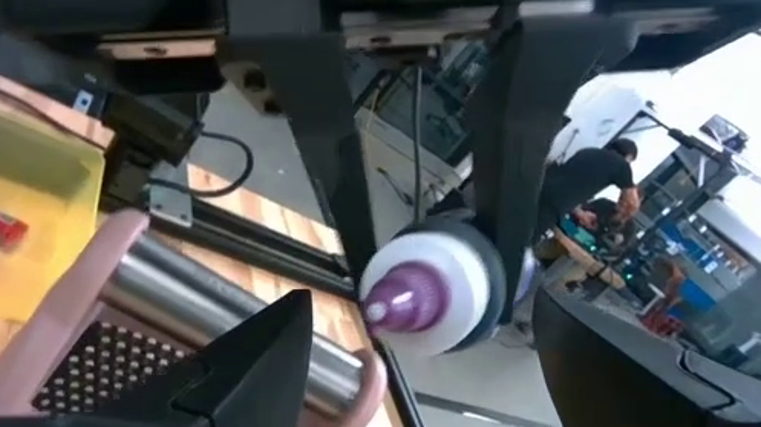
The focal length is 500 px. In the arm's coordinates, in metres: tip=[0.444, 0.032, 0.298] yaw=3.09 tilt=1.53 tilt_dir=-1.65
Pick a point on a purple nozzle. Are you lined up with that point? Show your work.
Purple nozzle: pixel (398, 302)
Going straight down, the gripper lands at: (437, 315)
Offset right in the image ≈ -0.012 m
Offset up in the image ≈ -0.009 m (measured in the arm's xy plane; from this camera angle, the point appears above the landing spot)
Image right, in the arm's axes = (cos(yaw), sin(yaw)) = (cos(3.09), sin(3.09)) = (-0.999, 0.052)
Image up, in the arm's axes = (-sin(yaw), cos(yaw)) = (-0.052, -0.999)
Move = offset right × image right + offset up × image up = -0.012 × (-0.999, 0.052) + (-0.009) × (-0.052, -0.999) = (0.012, 0.008) m
Goal = tip + move = (0.444, 0.032) + (0.012, 0.008) = (0.456, 0.040) m
Distance to move = √(0.012² + 0.008²) = 0.014 m
Lined up (within 0.02 m)? 0.014 < 0.02, so yes
